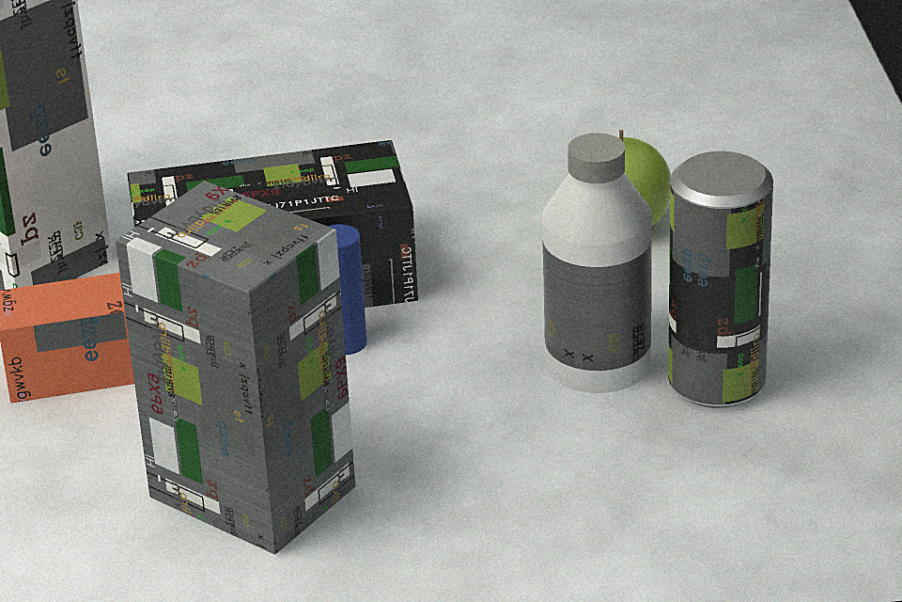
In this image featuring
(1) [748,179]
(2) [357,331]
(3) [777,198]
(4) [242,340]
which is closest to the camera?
(4) [242,340]

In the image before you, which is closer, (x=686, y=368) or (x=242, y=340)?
(x=242, y=340)

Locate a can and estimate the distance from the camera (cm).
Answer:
(719, 277), 132.1 cm

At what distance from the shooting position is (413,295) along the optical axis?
4.810 feet

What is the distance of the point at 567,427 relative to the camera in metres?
1.364

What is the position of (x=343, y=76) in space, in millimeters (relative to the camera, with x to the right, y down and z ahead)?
(-72, -149, 1693)

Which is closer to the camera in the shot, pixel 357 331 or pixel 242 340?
pixel 242 340

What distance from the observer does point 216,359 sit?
1.235m

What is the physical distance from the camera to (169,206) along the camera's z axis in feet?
4.136

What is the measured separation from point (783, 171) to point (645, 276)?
0.792 ft

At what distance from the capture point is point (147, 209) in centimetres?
144.0

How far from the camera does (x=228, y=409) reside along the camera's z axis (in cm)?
124.8

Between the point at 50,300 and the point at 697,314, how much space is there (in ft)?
1.161

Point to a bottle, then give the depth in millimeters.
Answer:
(597,272), 1344 millimeters

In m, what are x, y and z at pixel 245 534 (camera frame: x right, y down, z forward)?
(-0.104, 0.118, 1.291)

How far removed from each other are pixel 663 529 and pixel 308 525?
0.594 ft

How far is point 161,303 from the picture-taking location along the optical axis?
124.0cm

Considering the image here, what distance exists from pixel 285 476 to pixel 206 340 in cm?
8.6

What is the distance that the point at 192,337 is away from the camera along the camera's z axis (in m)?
1.238
